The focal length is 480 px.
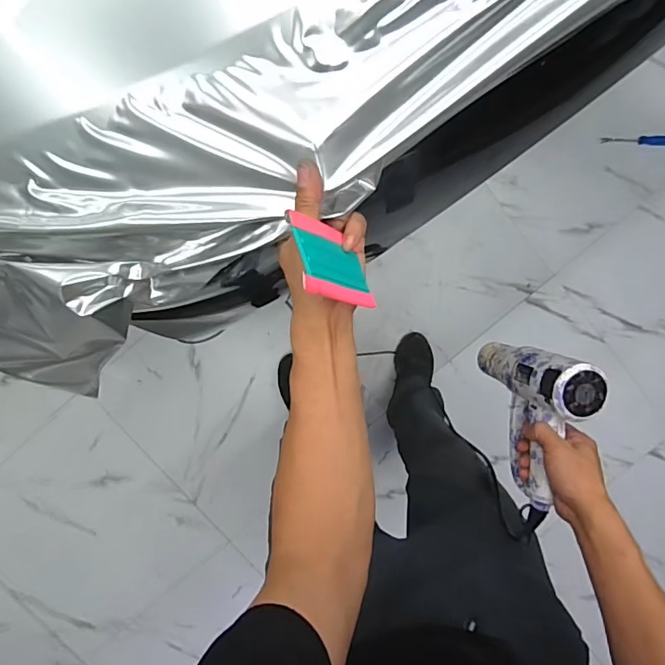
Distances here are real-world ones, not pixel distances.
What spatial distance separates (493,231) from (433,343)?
34.8 centimetres

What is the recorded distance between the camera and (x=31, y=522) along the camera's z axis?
1.41 m

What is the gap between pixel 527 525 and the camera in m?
0.60

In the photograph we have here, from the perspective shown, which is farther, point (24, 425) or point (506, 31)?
point (24, 425)

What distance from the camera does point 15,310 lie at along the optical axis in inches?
20.13

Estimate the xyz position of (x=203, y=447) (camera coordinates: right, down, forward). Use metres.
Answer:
(-0.373, 0.331, 1.396)

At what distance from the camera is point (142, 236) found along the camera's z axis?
0.46 meters

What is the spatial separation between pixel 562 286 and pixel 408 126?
1122 millimetres

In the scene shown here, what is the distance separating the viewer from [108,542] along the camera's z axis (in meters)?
1.44

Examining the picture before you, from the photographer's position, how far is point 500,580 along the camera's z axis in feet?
1.93

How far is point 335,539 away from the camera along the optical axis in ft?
1.36

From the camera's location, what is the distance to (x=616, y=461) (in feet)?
4.88

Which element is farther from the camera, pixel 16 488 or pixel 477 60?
pixel 16 488

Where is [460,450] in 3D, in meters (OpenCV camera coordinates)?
(0.234, 0.217, 0.890)

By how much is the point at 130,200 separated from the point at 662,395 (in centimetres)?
156.3

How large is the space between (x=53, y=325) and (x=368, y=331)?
91.6 centimetres

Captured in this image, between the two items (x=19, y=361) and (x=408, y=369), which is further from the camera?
(x=408, y=369)

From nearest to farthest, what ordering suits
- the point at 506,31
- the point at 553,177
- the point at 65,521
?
the point at 506,31 → the point at 553,177 → the point at 65,521

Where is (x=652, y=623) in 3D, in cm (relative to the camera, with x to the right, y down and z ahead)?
(29.2, 26.6, 44.2)

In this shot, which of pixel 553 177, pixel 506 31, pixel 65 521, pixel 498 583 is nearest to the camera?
pixel 506 31

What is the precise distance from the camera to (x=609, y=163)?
1300 mm

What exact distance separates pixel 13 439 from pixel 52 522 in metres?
0.27

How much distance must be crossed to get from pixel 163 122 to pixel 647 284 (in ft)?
4.68
